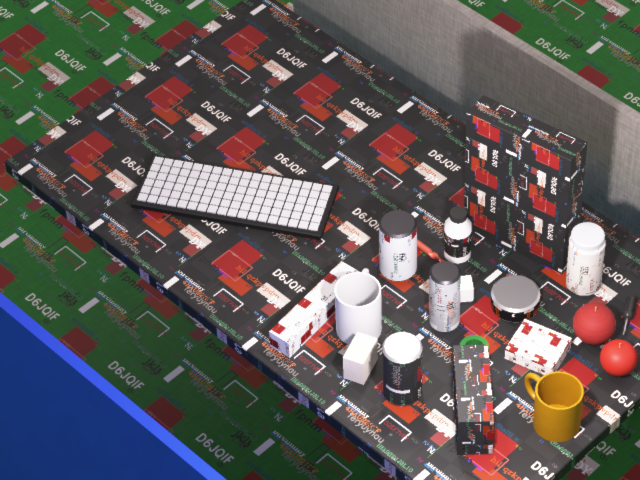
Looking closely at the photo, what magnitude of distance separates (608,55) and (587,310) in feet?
4.98

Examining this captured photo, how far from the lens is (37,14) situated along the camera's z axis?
5104 millimetres

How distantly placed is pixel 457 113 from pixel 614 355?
0.81 metres

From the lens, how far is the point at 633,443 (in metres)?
4.20

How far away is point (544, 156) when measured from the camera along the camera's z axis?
11.516ft

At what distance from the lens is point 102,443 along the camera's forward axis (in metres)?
3.55

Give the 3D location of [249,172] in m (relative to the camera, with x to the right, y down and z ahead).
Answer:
(-0.130, -0.124, 3.857)

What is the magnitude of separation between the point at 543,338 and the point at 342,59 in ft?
2.64

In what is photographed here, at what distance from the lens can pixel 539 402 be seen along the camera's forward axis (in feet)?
11.16

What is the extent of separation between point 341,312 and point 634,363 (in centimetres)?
49.9

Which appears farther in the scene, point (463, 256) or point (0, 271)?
point (0, 271)

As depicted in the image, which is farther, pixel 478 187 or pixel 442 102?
pixel 442 102

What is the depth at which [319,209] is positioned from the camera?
12.434 feet

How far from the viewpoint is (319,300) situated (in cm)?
361.6

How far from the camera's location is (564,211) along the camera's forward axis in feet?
11.72

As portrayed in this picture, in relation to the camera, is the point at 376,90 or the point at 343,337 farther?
the point at 376,90

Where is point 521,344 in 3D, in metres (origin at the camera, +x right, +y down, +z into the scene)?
(0.341, 0.177, 3.553)
